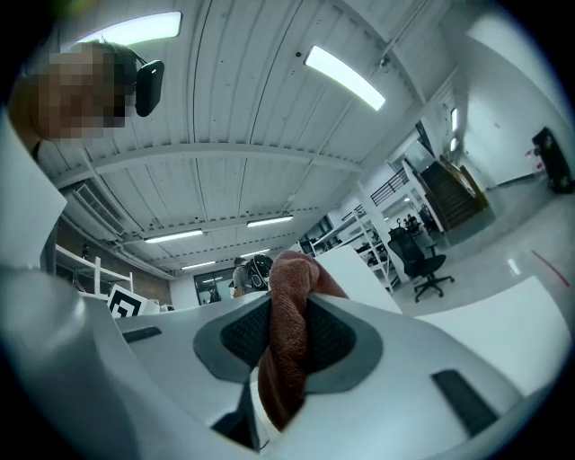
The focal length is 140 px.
How much distance separates the camera from the point at (x=331, y=137)?
Around 6.8 ft.
Between the point at (x=327, y=187) and the point at (x=366, y=113), which is further from where the shot was taken?
The point at (x=327, y=187).
What depth would a depth sensor at the camera report for the point at (x=234, y=188)?
Around 7.9 ft.
Measure the point at (x=263, y=172) to the point at (x=234, y=188), straight line.
Around 2.0 ft.
